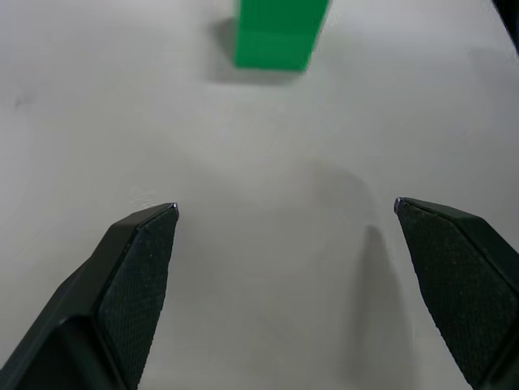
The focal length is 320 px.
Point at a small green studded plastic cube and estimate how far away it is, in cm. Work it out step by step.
Pixel: (278, 30)
Edge pixels: (237, 33), (318, 35)
Apparent span = √((318 − 237)² + (35 − 33)²) = 81 px
Actual span ≈ 3.0 cm
Distance = focal length × actual span / apparent span = 320 × 3.0 / 81 = 11.9 cm
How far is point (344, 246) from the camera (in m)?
0.106
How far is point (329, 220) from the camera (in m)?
0.108
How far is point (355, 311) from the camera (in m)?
0.097
